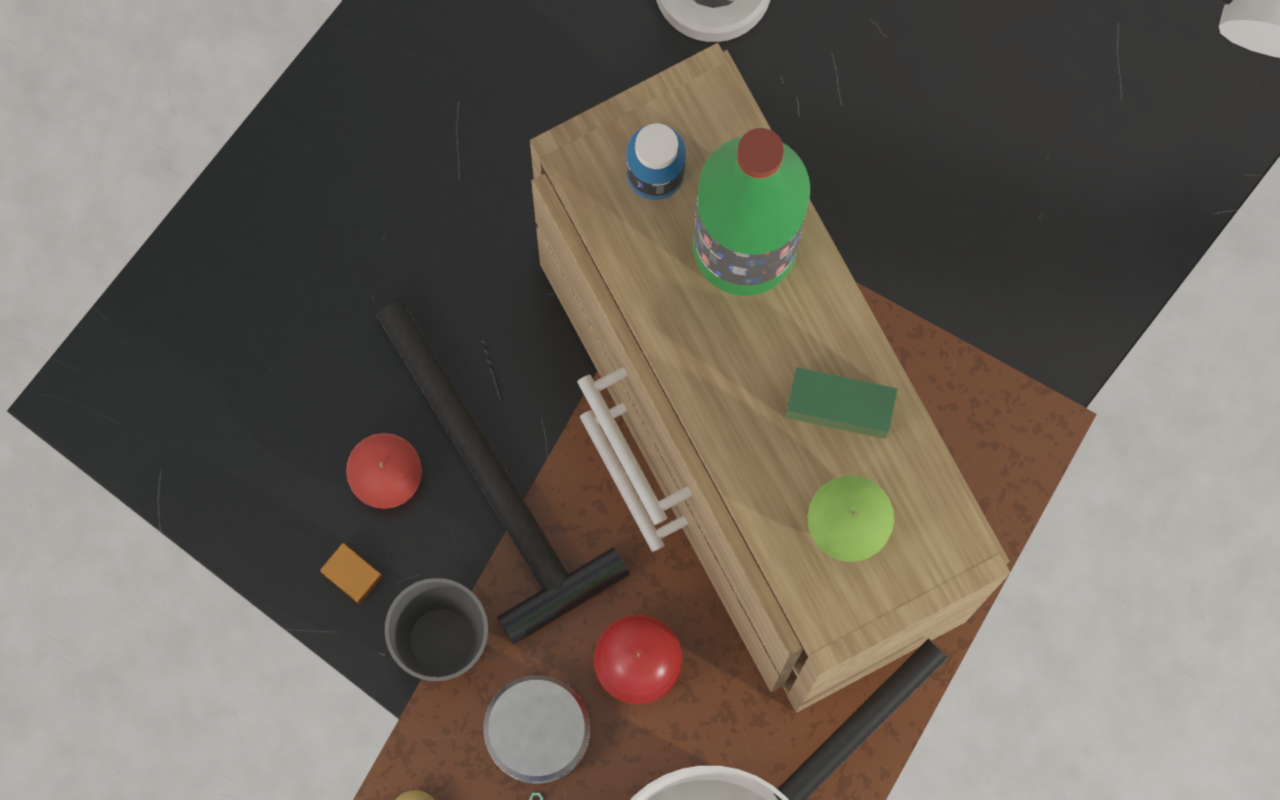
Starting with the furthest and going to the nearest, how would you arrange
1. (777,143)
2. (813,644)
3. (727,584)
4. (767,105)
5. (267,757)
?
(267,757)
(767,105)
(727,584)
(813,644)
(777,143)

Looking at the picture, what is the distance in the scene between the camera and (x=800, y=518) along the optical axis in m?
2.645

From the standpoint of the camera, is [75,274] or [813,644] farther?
[75,274]

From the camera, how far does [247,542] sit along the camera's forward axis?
9.813 feet

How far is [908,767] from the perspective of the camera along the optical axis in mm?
3879

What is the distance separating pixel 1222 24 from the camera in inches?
100.94

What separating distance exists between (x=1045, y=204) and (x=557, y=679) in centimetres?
56.6

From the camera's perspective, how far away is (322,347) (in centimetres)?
301.8

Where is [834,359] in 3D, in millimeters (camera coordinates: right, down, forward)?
(141, -29, 2664)

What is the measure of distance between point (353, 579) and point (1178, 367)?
1.290m

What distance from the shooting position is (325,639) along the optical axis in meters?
2.979

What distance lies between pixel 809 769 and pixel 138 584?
48.84 inches

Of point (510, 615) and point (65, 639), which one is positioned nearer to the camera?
point (510, 615)

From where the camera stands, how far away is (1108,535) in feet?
12.862

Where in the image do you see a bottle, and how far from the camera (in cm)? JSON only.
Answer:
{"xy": [655, 161], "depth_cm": 259.7}

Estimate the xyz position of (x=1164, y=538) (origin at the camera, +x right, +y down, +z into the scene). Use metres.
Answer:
(0.560, 0.148, 3.920)

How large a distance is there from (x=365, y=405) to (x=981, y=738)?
1.111 m

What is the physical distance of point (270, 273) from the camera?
3.027 meters
